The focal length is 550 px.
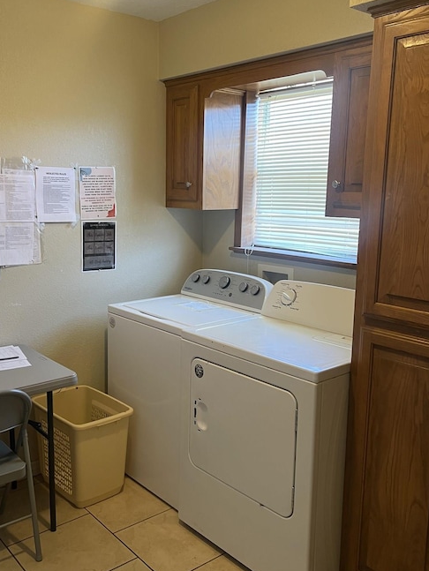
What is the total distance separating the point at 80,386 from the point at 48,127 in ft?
4.56

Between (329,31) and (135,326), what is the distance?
1600 millimetres

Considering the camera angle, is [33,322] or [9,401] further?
[33,322]

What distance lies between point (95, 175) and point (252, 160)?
90 centimetres

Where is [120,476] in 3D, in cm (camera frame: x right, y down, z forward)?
(-48, 96, 277)

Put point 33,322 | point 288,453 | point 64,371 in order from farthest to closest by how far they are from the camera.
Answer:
point 33,322, point 64,371, point 288,453

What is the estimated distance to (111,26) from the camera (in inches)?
112

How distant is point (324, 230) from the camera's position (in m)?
2.82

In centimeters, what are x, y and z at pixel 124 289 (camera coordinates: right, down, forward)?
(-52, 3, 314)

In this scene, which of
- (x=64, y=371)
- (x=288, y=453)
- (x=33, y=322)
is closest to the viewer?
(x=288, y=453)

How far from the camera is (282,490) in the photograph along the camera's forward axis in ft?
6.71

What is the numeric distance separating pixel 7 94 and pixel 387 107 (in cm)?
174

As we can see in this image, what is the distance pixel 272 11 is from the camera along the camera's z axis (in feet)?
8.05

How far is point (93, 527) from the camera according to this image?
251 cm

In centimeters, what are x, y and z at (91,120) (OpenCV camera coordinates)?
(-65, -87, 284)

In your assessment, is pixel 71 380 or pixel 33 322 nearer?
pixel 71 380

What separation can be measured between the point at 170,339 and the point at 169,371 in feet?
0.51

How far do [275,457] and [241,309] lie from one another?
957 mm

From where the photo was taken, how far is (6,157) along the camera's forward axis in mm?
2567

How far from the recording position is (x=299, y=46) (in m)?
2.37

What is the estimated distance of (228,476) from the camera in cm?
226

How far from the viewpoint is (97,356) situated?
3079 mm

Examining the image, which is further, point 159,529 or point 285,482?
point 159,529
